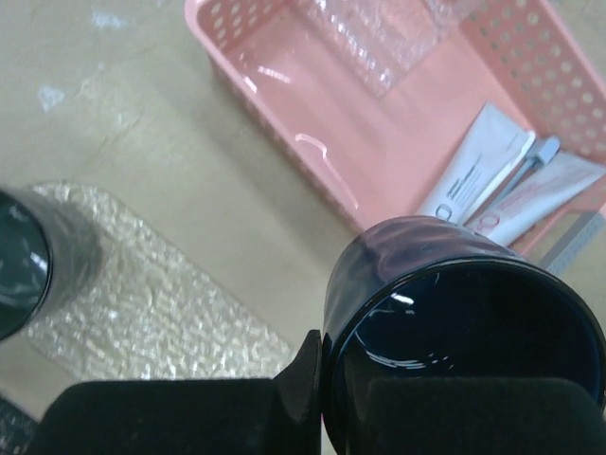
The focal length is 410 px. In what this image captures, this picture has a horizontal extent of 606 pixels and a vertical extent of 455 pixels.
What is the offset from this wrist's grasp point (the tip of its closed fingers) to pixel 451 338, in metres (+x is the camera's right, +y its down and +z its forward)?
(0.061, 0.016, 0.048)

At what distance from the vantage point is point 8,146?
310 mm

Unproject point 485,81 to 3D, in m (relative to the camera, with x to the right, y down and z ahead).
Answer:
(0.164, -0.131, 0.356)

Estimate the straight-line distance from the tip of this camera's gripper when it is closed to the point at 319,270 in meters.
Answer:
0.20

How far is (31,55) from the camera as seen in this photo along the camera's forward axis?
12.24 inches

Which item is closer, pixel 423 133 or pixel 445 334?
pixel 445 334

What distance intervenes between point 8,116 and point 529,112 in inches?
16.38

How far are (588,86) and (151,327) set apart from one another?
1.244 feet

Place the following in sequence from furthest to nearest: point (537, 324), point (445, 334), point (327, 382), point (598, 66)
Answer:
1. point (598, 66)
2. point (445, 334)
3. point (537, 324)
4. point (327, 382)

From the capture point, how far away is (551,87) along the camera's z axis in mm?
316

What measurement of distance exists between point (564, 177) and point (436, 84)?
0.14m

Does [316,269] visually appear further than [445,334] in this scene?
Yes

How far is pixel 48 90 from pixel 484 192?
13.62 inches

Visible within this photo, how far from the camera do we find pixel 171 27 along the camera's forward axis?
32.3cm

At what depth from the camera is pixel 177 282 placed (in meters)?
0.33

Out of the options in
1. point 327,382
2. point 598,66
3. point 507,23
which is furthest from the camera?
point 598,66

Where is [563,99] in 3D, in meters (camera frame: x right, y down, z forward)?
(0.211, -0.104, 0.314)

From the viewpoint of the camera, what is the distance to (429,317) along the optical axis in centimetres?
19.5

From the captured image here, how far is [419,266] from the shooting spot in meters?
0.11

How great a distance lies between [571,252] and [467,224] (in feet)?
0.27

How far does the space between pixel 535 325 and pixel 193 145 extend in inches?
10.51

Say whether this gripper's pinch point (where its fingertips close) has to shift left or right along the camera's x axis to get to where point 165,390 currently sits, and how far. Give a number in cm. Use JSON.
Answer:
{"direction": "left", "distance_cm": 2.3}

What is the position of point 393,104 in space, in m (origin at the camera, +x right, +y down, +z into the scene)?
(0.077, -0.104, 0.344)

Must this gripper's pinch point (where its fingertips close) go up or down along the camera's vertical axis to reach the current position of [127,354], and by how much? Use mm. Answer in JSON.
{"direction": "down", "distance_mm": 59}

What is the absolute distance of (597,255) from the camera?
37.9cm

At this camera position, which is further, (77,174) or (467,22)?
(467,22)

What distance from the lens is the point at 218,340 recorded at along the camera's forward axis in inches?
13.06
